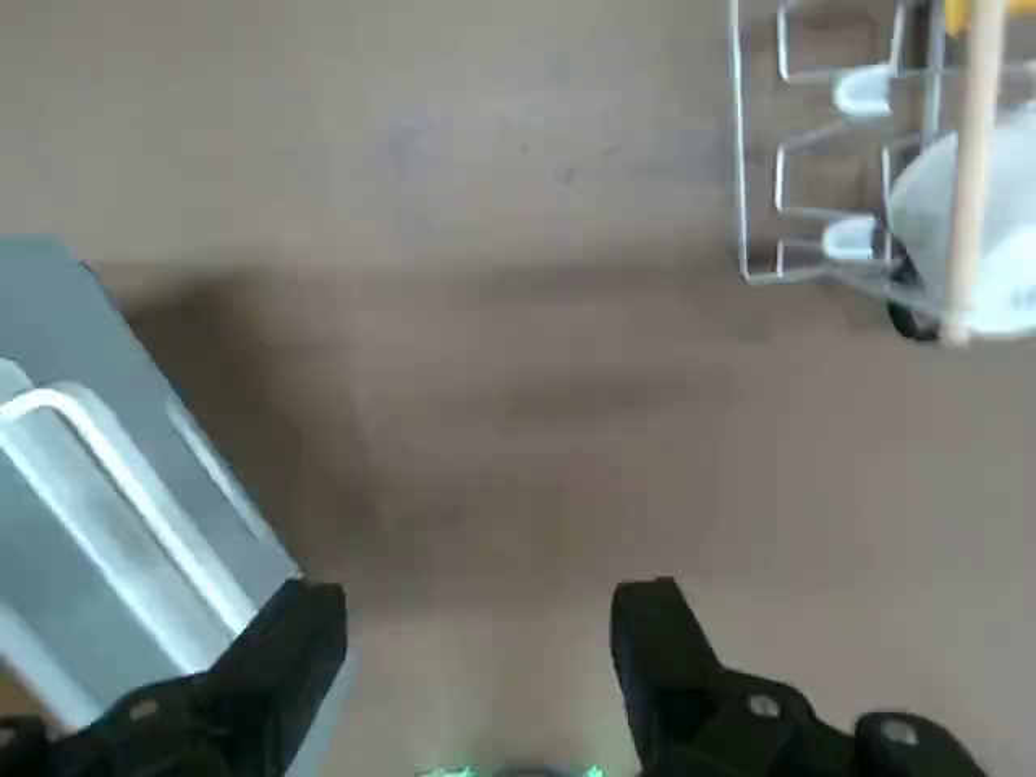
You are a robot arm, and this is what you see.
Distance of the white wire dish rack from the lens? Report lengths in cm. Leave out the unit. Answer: 30.2
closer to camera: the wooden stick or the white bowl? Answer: wooden stick
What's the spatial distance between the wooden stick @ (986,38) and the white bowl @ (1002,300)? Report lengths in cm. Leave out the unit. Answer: 13.3
